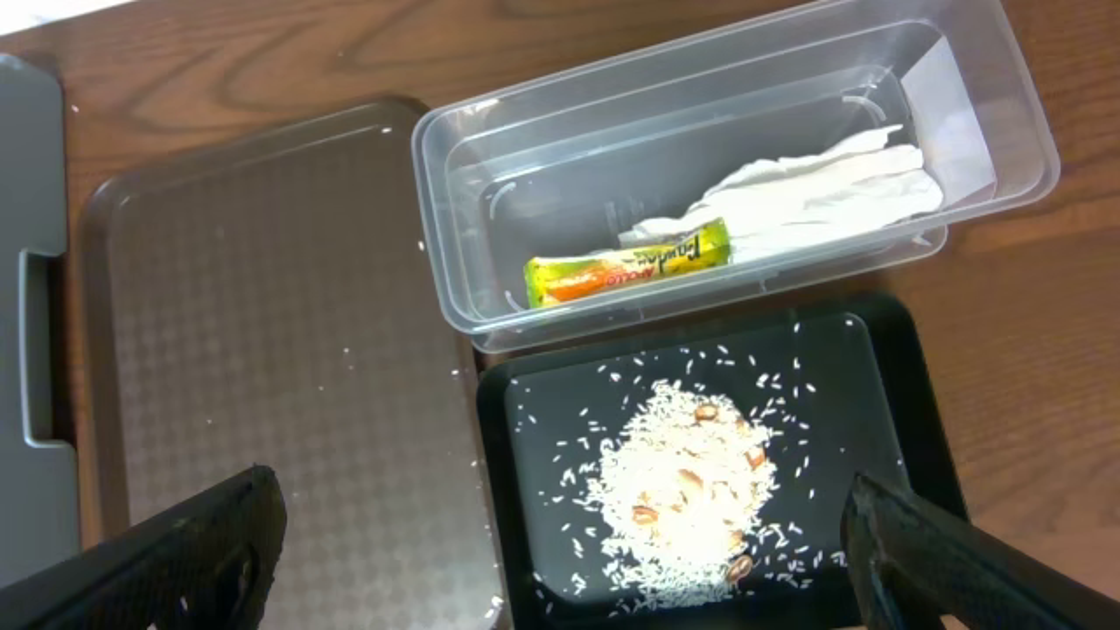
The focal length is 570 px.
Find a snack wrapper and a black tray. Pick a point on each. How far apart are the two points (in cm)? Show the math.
Snack wrapper: at (562, 279), depth ≈ 37.2 cm
Black tray: at (868, 412), depth ≈ 36.1 cm
Gap across the image ≈ 21.4 cm
Depth gap = 37.2 − 36.1 = 1.1 cm
Total distance = √(gap across the image² + depth gap²) = √(21.4² + 1.1²) = 21.4 cm
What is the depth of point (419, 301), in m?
0.41
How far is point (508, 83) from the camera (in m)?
0.43
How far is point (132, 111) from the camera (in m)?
0.47
